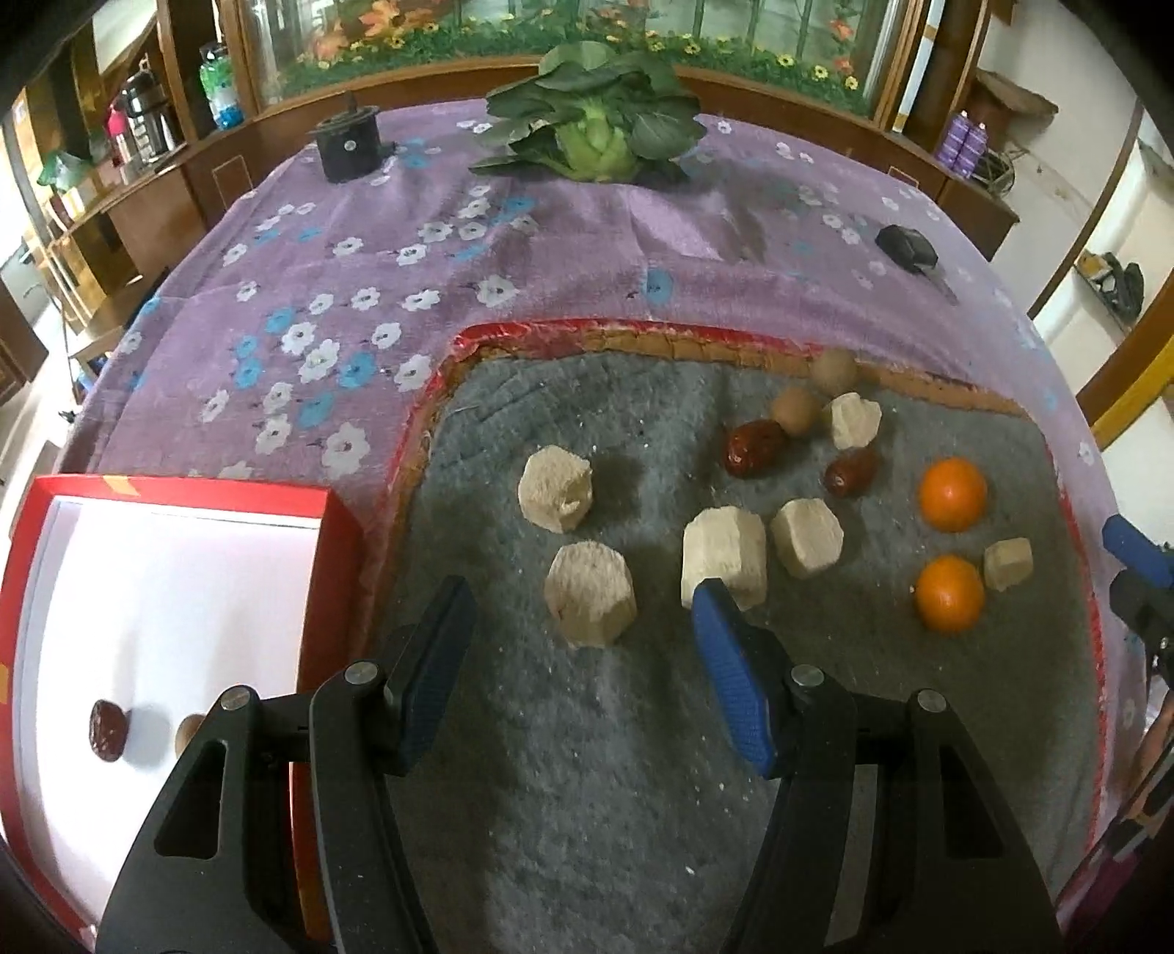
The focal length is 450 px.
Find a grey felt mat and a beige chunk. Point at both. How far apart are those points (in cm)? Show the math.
Grey felt mat: at (588, 793), depth ≈ 11.0 cm
Beige chunk: at (591, 610), depth ≈ 12.2 cm
Gap across the image ≈ 5.6 cm
Depth gap = 12.2 - 11.0 = 1.2 cm
Straight-line distance = sqrt(gap across the image^2 + depth gap^2) = sqrt(5.6^2 + 1.2^2) = 5.7 cm
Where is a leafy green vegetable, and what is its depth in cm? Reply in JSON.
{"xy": [595, 125], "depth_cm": 24.5}
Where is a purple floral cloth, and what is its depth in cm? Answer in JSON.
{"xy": [441, 243], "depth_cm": 24.3}
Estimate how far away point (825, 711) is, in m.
0.064
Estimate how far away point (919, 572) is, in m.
0.151
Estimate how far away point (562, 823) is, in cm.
10.5
